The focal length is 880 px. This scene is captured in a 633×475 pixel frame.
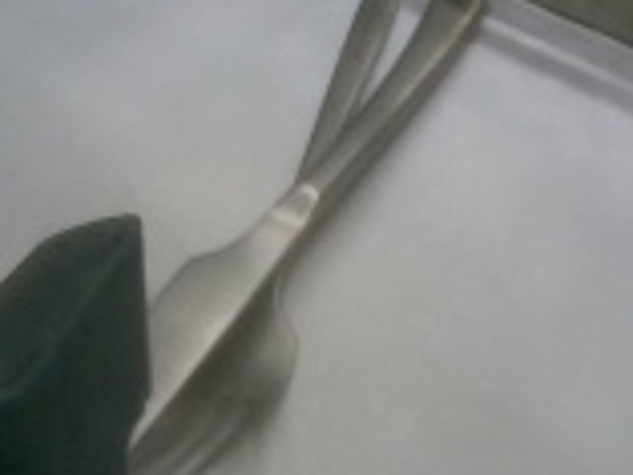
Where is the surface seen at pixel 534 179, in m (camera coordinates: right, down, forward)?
(0.060, -0.016, 0.238)

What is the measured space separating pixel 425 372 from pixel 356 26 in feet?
0.428

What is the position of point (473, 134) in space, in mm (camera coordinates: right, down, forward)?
(46, -30, 252)

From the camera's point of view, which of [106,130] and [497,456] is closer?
[497,456]

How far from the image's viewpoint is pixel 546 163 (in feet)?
0.790

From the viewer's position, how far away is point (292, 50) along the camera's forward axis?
292 millimetres

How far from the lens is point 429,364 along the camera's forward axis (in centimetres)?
21.0

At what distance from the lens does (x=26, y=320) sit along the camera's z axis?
0.077m

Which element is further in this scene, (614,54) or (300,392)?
(614,54)

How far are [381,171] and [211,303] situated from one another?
66 millimetres

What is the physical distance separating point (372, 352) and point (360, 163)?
2.28 inches

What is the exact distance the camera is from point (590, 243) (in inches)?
8.74

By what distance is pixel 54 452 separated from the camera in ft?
0.237

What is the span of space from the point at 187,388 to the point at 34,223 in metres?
0.090

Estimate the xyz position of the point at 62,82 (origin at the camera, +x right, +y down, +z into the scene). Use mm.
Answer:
(-88, -54, 304)

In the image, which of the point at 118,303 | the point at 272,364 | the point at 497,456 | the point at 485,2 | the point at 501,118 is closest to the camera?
the point at 118,303

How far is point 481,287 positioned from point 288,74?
0.105m

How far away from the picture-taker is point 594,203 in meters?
0.229

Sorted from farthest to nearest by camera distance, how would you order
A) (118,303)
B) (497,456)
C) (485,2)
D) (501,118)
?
(485,2) > (501,118) > (497,456) > (118,303)

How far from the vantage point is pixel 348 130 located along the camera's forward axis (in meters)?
0.251

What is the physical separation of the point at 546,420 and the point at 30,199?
167mm

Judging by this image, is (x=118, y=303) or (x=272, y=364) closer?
(x=118, y=303)

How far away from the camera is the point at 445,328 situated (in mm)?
215
